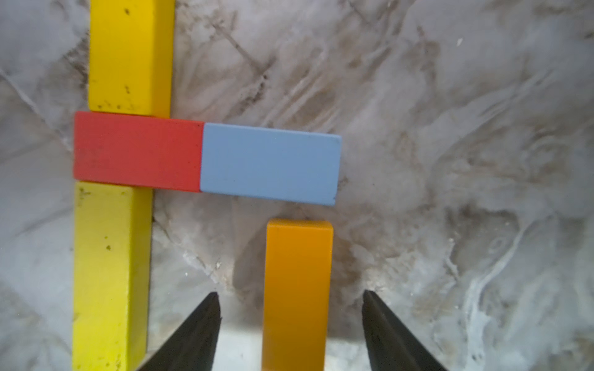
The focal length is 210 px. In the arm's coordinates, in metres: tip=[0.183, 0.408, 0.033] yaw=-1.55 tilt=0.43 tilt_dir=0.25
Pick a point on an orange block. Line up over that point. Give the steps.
Orange block: pixel (297, 250)
Where the gripper would land: (294, 303)
Gap right in the picture ≈ 0.001 m
Gap up in the picture ≈ 0.024 m
Picture right, in the arm's axes = (cos(yaw), sin(yaw)) = (cos(-1.55), sin(-1.55)) = (0.021, -1.000)
Picture up, in the arm's axes = (-sin(yaw), cos(yaw)) = (1.000, 0.021)
Move = gap right × picture right + gap up × picture up = 0.001 × (0.021, -1.000) + 0.024 × (1.000, 0.021) = (0.024, 0.000) m
New position = tip + move = (0.183, 0.408) + (0.024, 0.000) = (0.207, 0.408) m
Length of the move = √(0.024² + 0.000²) = 0.024 m
Lined up already (within 0.02 m)? 0.024 ≥ 0.02, so no
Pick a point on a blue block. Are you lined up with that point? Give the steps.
Blue block: pixel (270, 164)
Where the gripper would land: (294, 303)
Gap right in the picture ≈ -0.011 m
Gap up in the picture ≈ 0.059 m
Picture right, in the arm's axes = (cos(yaw), sin(yaw)) = (cos(-1.55), sin(-1.55)) = (0.021, -1.000)
Picture up, in the arm's axes = (-sin(yaw), cos(yaw)) = (1.000, 0.021)
Move = gap right × picture right + gap up × picture up = -0.011 × (0.021, -1.000) + 0.059 × (1.000, 0.021) = (0.059, 0.012) m
New position = tip + move = (0.183, 0.408) + (0.059, 0.012) = (0.242, 0.420) m
Length of the move = √(0.059² + 0.012²) = 0.060 m
Lined up (within 0.02 m)? 0.060 ≥ 0.02, so no
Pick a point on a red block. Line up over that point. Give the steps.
Red block: pixel (138, 151)
Where the gripper would land: (294, 303)
Gap right in the picture ≈ -0.070 m
Gap up in the picture ≈ 0.063 m
Picture right, in the arm's axes = (cos(yaw), sin(yaw)) = (cos(-1.55), sin(-1.55)) = (0.021, -1.000)
Picture up, in the arm's axes = (-sin(yaw), cos(yaw)) = (1.000, 0.021)
Move = gap right × picture right + gap up × picture up = -0.070 × (0.021, -1.000) + 0.063 × (1.000, 0.021) = (0.062, 0.071) m
New position = tip + move = (0.183, 0.408) + (0.062, 0.071) = (0.245, 0.479) m
Length of the move = √(0.062² + 0.071²) = 0.094 m
Lined up already (within 0.02 m)? 0.094 ≥ 0.02, so no
